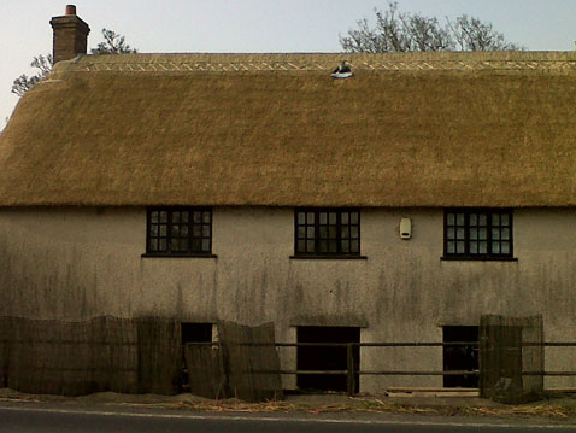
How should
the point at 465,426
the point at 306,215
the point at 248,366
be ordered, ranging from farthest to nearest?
the point at 306,215 > the point at 248,366 > the point at 465,426

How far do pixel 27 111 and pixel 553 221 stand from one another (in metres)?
14.0

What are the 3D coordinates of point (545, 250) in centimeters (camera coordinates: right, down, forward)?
(578, 76, 1655)

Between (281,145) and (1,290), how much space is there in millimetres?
7655

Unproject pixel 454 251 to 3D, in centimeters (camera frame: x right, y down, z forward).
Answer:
(381, 80, 1692)

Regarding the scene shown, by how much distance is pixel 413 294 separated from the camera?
16.9 meters

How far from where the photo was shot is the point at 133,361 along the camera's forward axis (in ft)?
49.4

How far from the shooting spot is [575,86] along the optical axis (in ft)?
61.7

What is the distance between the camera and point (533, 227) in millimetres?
16602

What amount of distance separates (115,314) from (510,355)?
915 cm

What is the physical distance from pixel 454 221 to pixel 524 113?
3.52m

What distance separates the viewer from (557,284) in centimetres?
1649

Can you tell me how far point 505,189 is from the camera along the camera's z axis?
54.1ft

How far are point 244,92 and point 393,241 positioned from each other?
6017 mm

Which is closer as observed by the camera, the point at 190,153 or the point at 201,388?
the point at 201,388

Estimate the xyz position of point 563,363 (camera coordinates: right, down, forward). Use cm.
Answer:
(611, 327, 1636)

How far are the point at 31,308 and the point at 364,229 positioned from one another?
821 cm

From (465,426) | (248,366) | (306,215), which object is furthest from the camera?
(306,215)

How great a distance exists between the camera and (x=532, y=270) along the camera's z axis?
16574 mm

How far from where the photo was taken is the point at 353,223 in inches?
681

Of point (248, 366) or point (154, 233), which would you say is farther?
point (154, 233)

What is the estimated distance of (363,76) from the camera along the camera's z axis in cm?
2009

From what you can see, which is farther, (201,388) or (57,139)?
(57,139)
